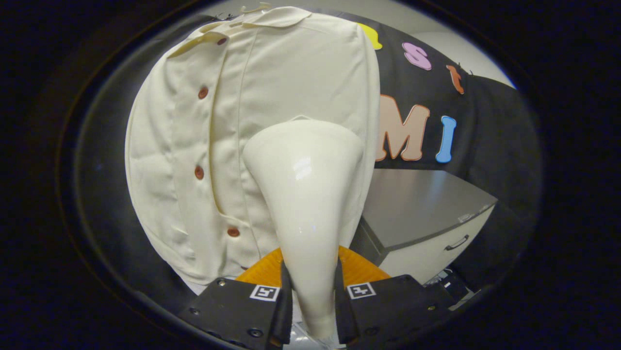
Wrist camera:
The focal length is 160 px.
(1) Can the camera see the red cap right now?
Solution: No.
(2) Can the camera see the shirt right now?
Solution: Yes.
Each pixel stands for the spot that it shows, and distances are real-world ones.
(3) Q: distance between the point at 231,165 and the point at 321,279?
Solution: 141 mm.
